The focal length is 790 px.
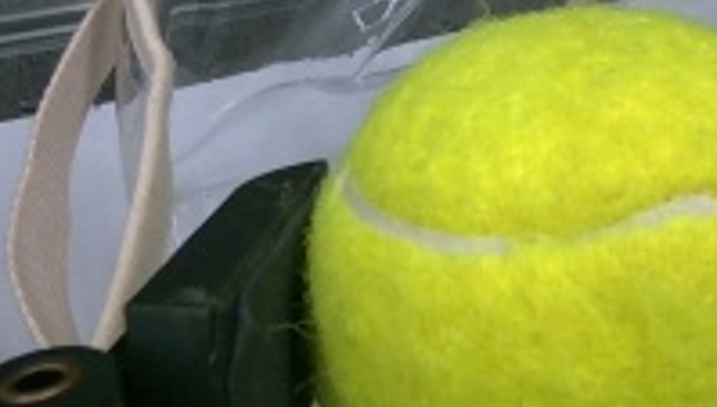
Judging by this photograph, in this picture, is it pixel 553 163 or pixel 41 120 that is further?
pixel 41 120

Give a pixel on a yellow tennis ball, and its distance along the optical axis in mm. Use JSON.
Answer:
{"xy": [603, 293], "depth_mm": 63}

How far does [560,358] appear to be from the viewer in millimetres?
64

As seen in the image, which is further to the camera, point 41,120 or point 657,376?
point 41,120

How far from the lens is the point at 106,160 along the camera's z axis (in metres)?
0.402

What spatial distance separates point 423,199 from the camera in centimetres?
7.2

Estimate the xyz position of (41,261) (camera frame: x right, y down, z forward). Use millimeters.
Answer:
(-68, 12, 191)

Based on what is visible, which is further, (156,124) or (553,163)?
(156,124)

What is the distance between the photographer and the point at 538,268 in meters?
0.065

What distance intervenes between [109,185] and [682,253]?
1.193 ft

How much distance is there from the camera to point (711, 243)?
0.203ft

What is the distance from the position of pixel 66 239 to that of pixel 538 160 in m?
0.161

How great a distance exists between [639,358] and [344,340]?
0.096 feet

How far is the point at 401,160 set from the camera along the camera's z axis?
2.97 inches

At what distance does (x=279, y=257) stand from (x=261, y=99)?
1.124 ft

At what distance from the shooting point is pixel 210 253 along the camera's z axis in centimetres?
7.9

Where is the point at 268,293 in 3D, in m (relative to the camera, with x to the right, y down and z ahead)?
(-0.008, 0.008, 0.077)

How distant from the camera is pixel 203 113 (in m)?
0.412
